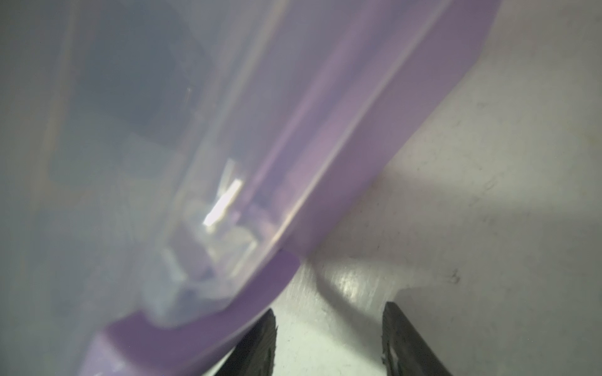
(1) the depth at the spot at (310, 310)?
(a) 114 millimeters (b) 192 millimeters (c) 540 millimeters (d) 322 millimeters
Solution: a
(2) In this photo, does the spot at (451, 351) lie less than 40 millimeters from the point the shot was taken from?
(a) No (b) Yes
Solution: a
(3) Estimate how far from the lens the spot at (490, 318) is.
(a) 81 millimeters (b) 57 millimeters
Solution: a
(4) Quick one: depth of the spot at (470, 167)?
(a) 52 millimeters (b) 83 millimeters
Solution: b
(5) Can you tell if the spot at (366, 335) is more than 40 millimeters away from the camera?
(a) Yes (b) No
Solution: a
